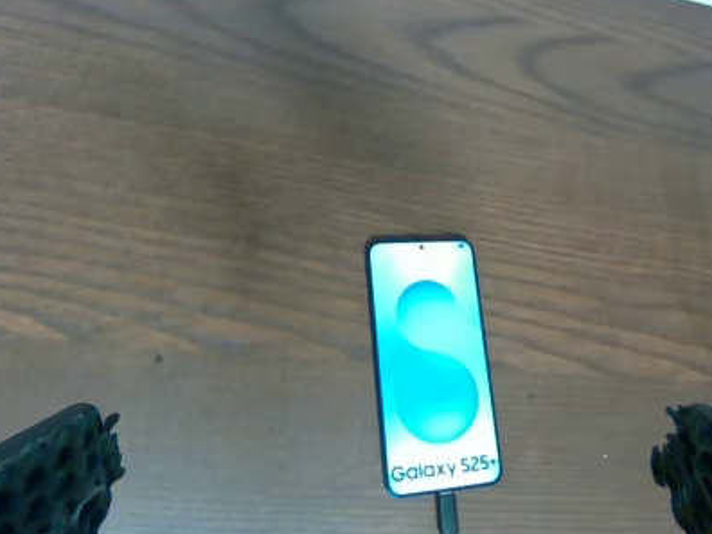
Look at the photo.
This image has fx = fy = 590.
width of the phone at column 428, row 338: 0.074 m.
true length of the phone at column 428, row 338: 0.157 m.
